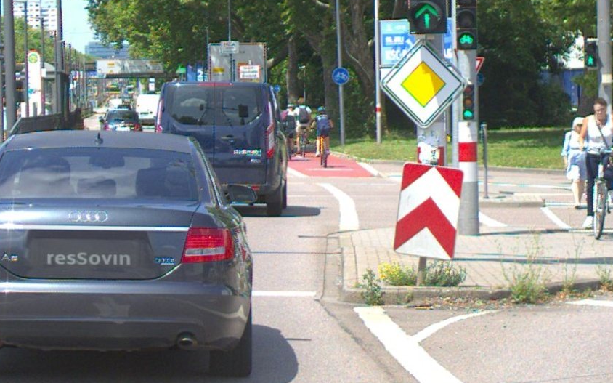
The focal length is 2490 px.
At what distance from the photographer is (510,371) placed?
15147 millimetres

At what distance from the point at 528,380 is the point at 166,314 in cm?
254

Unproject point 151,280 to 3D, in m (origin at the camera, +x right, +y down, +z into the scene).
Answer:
(-0.83, 0.47, 13.26)

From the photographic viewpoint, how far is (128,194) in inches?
554

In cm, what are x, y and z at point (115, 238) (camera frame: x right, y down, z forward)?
(-101, 25, 1318)

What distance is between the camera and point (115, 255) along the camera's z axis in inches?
524

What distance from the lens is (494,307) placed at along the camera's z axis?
20134mm

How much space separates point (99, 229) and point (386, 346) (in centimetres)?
387

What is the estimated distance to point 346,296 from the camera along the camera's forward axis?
2118 cm

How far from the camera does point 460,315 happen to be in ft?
65.2

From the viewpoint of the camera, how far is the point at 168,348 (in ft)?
43.5

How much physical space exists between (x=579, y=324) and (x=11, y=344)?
6.62 metres

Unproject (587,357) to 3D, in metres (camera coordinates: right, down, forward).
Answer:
(1.82, 1.07, 16.30)

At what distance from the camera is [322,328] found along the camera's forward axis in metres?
18.2

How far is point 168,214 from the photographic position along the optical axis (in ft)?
43.7
